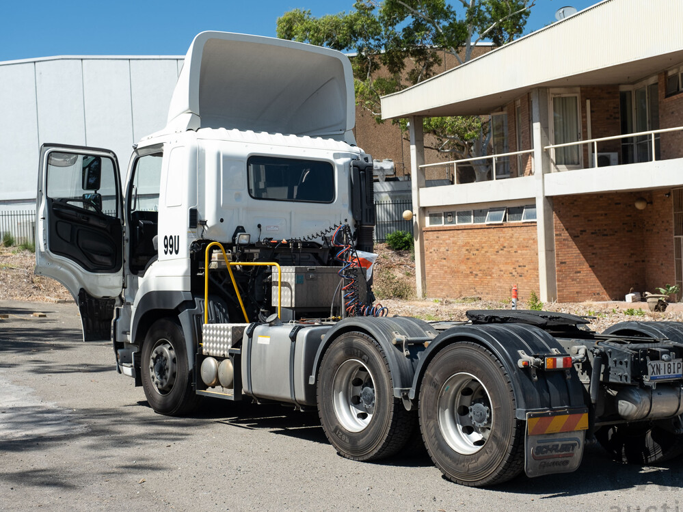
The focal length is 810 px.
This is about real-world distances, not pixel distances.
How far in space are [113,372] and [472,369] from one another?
8577mm

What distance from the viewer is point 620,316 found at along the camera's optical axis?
17554 millimetres

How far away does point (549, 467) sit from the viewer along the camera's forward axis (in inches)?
223

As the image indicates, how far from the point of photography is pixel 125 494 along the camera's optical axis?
20.3ft

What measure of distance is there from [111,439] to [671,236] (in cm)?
1861

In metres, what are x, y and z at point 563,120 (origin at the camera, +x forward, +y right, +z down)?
(24.52, 6.80, -4.14)

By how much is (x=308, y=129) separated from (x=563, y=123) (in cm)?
1570

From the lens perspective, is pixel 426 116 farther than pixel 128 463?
Yes

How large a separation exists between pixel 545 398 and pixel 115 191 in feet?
22.0

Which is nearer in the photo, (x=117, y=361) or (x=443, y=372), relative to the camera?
(x=443, y=372)

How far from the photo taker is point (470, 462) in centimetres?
601

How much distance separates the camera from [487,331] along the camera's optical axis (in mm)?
6025

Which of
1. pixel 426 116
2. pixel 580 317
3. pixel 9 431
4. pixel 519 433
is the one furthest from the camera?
pixel 426 116

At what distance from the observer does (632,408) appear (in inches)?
232

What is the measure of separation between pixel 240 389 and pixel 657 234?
59.5 ft

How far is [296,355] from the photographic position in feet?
25.5

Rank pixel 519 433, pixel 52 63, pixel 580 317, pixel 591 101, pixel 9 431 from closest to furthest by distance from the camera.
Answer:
pixel 519 433 → pixel 580 317 → pixel 9 431 → pixel 591 101 → pixel 52 63

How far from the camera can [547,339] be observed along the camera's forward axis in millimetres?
6017

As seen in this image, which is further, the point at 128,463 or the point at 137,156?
the point at 137,156

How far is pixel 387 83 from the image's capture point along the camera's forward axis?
36.4m

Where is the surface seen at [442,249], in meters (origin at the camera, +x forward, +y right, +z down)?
(27.83, 3.46, -0.21)

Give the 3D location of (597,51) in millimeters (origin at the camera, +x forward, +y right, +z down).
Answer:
(20887, 6696, -5342)

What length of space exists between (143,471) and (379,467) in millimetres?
1973
